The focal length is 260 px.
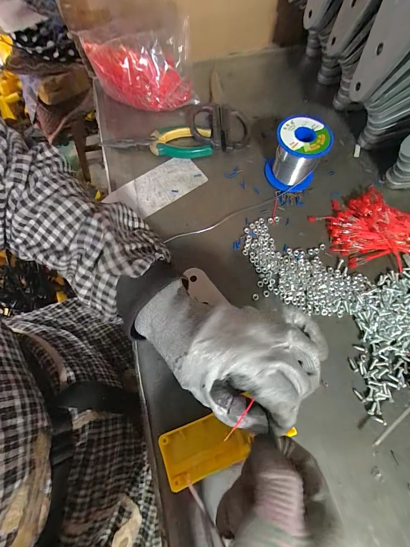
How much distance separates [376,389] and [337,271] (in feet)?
0.428

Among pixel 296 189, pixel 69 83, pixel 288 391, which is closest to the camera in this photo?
pixel 288 391

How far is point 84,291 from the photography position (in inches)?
8.93

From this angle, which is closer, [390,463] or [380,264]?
[390,463]

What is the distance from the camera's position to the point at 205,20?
44.1cm

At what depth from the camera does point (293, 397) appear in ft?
0.545

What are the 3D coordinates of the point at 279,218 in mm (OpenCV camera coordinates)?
(97, -72, 335)

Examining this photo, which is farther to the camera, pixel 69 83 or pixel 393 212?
pixel 69 83

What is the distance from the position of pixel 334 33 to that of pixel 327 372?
1.328 feet

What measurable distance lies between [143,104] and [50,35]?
27.30 inches

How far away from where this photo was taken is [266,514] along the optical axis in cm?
14.1

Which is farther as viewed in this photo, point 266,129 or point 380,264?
point 266,129

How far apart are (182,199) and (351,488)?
35.9 cm

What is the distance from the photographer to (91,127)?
1377mm

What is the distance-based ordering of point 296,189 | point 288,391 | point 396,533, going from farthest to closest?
point 296,189 → point 396,533 → point 288,391

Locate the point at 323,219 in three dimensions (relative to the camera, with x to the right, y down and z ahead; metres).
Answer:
(0.154, -0.070, 0.332)

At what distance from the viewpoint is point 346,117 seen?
1.381 feet

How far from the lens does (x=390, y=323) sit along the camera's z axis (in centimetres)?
28.2

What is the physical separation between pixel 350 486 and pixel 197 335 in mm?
219

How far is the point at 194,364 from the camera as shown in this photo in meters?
0.179

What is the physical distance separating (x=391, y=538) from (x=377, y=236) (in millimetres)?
301

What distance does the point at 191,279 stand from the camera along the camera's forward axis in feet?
0.967

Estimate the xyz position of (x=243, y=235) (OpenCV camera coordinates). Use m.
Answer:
(0.050, -0.048, 0.325)
